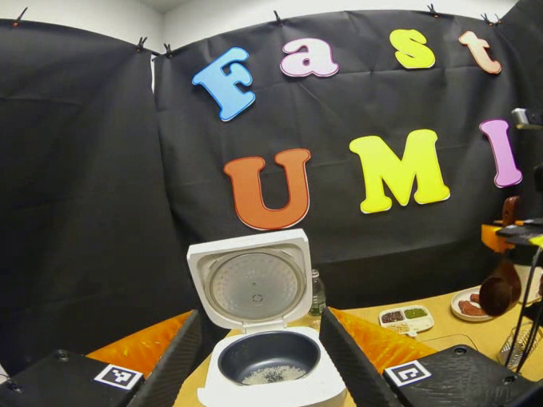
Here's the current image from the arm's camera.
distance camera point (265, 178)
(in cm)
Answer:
87.9
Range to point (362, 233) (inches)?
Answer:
31.0
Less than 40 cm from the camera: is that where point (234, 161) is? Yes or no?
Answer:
no
